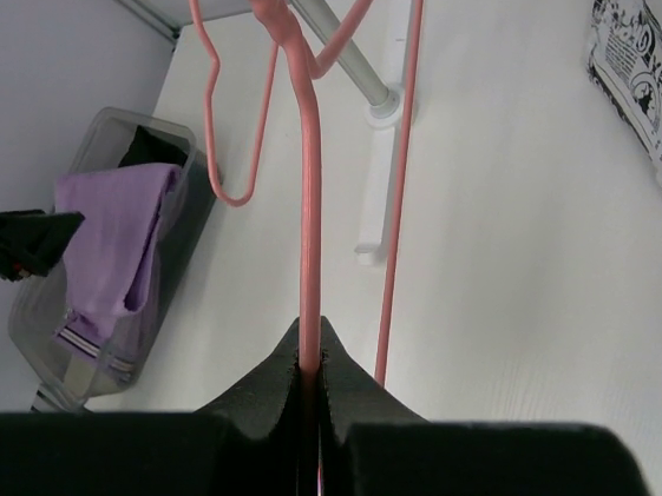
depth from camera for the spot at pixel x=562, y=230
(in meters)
Depth: 0.42 meters.
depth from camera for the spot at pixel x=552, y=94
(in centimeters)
About 46 centimeters.
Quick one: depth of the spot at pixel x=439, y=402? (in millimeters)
Roughly 436 millimeters.
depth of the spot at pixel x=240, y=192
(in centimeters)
Estimated at 67 centimeters.
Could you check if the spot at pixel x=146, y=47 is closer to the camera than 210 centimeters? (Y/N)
Y
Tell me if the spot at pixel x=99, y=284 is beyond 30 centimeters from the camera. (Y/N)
Y
